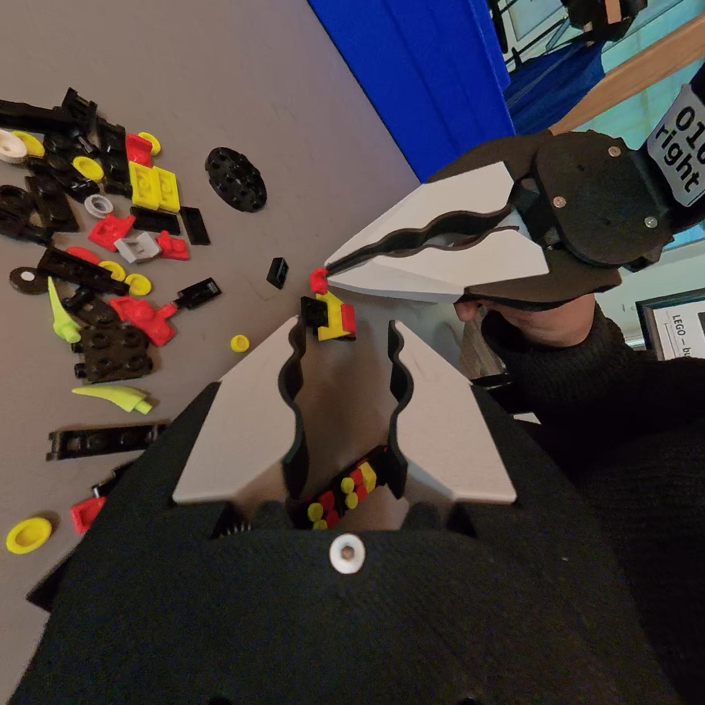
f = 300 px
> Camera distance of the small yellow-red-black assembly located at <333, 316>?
16 cm.
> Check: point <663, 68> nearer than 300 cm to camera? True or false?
True.
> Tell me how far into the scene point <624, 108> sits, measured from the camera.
411 cm.
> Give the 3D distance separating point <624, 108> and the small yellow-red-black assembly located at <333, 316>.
643 cm.
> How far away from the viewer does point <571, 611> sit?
5 cm.
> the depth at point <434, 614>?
4 cm.
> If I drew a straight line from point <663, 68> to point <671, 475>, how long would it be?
284 cm.
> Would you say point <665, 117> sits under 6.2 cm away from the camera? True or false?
False.
